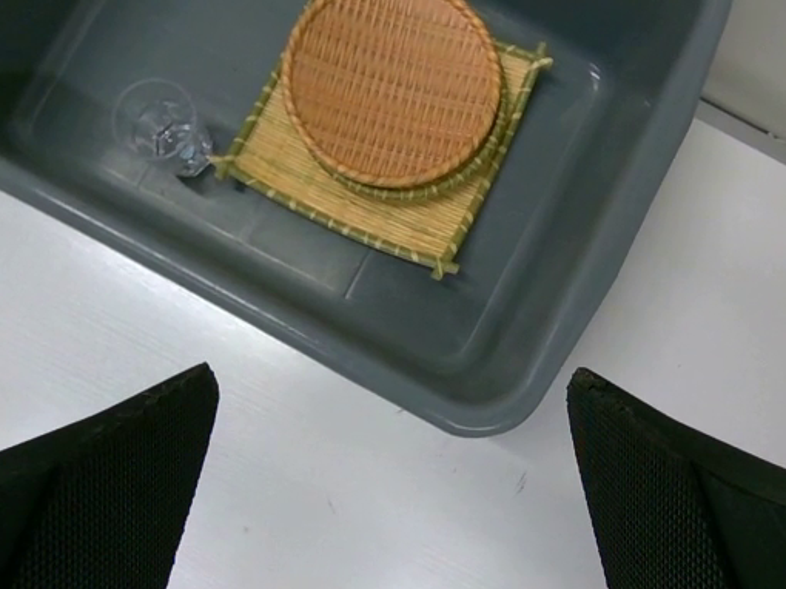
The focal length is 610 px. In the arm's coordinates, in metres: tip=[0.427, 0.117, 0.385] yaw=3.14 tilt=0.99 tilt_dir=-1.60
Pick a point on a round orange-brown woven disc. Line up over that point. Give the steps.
Round orange-brown woven disc: pixel (392, 77)
Where the gripper would land: (392, 377)
Gap right in the picture ≈ -0.002 m
Gap up in the picture ≈ 0.246 m
Picture right, in the arm's axes = (cos(yaw), sin(yaw)) = (cos(3.14), sin(3.14)) = (-1.000, 0.002)
Picture up, in the arm's axes = (-sin(yaw), cos(yaw)) = (-0.002, -1.000)
Move = gap right × picture right + gap up × picture up = -0.002 × (-1.000, 0.002) + 0.246 × (-0.002, -1.000) = (0.002, -0.246) m
Goal = tip + move = (0.427, 0.117) + (0.002, -0.246) = (0.429, -0.129) m
Length of the move = √(0.002² + (-0.246)²) = 0.246 m
Lined up to begin with (within 0.02 m)? 0.246 ≥ 0.02, so no
